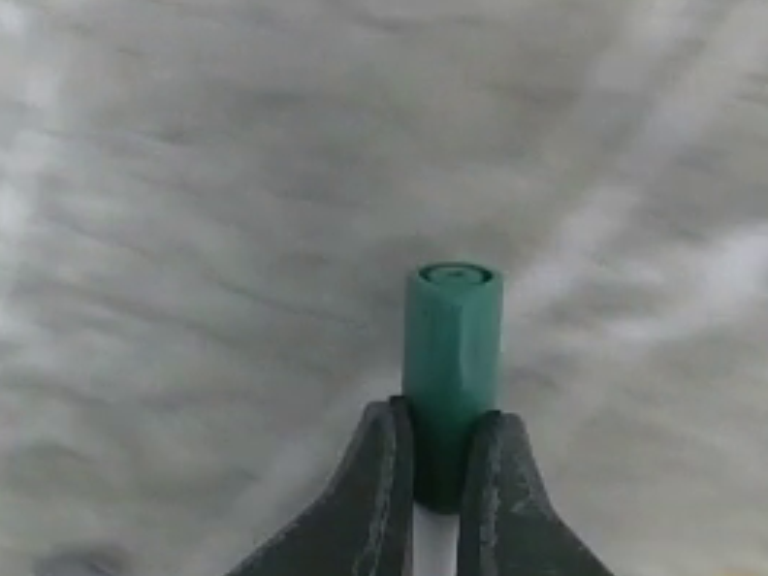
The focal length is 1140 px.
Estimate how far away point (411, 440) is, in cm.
13.1
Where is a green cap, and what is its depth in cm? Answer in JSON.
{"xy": [455, 301], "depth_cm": 13.6}
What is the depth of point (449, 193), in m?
0.173
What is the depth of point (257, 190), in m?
0.164
